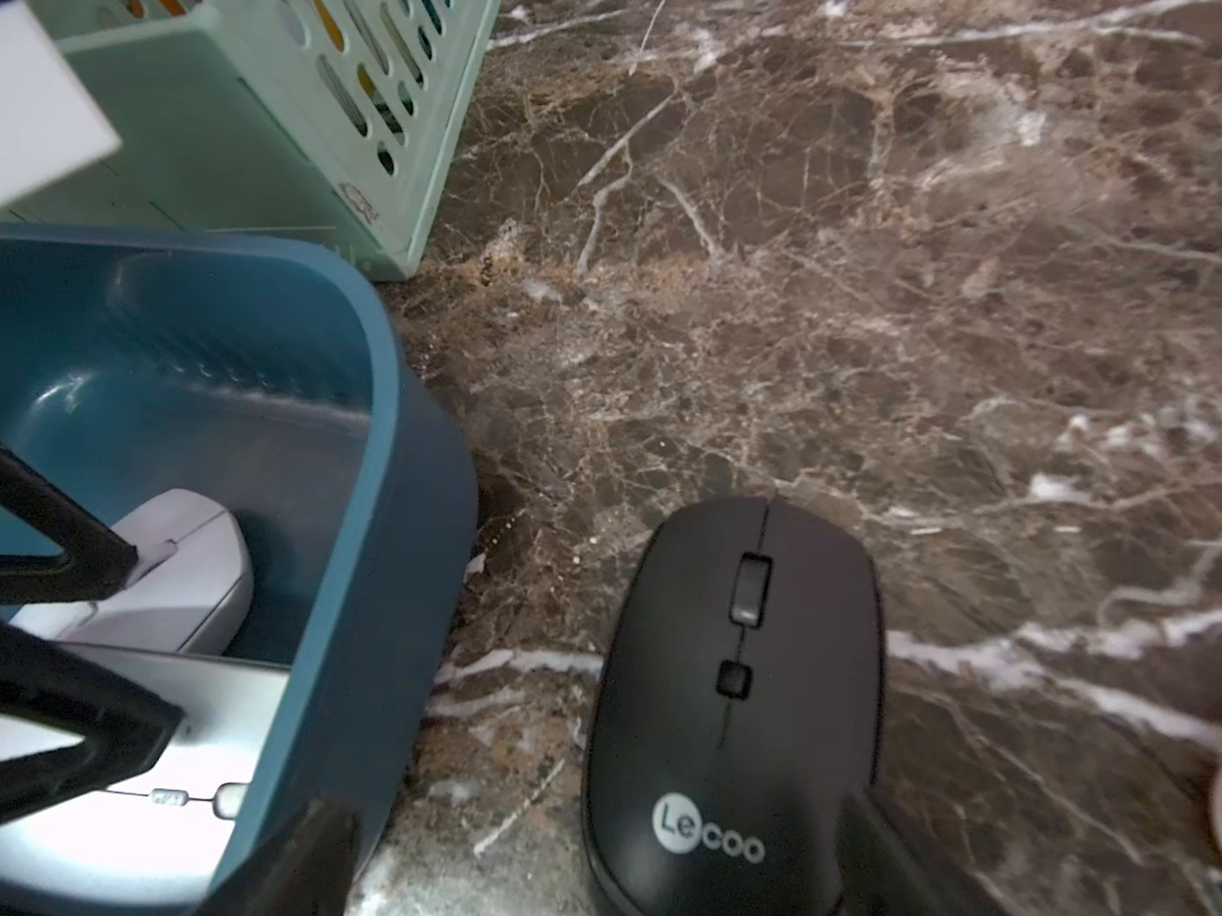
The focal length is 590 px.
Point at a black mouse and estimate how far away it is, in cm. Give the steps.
Location: (737, 714)
Edges: (593, 717), (873, 776)
Size in pixels = sqrt((873 - 593)^2 + (776 - 717)^2) = 286 px
Actual size: about 5.5 cm
Distance from the camera = focal length * actual size / size in pixels = 590 * 5.5 / 286 = 11.3 cm
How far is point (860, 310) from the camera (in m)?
0.17
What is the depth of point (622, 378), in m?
0.18
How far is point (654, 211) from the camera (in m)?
0.20
